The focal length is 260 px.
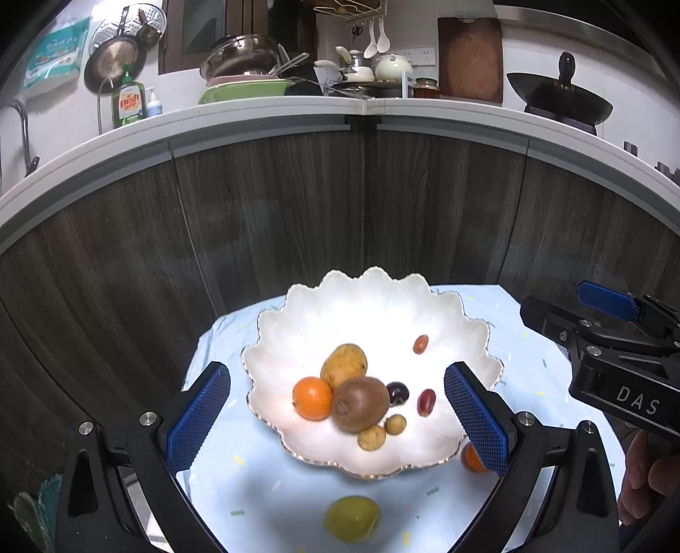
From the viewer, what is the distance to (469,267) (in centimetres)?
51.6

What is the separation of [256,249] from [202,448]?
1.228 ft

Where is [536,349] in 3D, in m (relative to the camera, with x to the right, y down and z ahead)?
(0.311, 0.091, 0.313)

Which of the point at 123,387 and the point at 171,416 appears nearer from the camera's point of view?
the point at 171,416

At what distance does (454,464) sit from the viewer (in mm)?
209

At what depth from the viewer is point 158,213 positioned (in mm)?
326

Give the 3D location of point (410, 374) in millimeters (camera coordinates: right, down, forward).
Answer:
(92, 105, 306)

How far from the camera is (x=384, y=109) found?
46.0cm

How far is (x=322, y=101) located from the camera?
41.6 cm

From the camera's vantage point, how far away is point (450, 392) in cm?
9.9

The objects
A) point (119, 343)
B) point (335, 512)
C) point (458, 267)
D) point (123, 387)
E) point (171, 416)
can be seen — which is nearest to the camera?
point (171, 416)

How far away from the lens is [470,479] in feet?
0.627

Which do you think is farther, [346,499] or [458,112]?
[458,112]

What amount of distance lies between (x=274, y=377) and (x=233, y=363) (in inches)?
3.34

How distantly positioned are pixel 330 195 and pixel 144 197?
39.4 centimetres

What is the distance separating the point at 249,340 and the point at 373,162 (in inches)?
19.21

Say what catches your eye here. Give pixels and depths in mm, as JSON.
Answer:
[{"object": "white counter", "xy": [298, 111], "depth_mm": 396}, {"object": "kiwi", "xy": [359, 404], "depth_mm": 221}, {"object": "white scalloped bowl", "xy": [323, 306], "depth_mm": 362}, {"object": "light blue cloth", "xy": [238, 460], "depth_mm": 218}, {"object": "yellow pear-like fruit", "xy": [343, 364], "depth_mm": 279}, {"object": "dark plum", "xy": [398, 392], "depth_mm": 261}]

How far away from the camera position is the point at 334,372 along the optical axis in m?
0.271
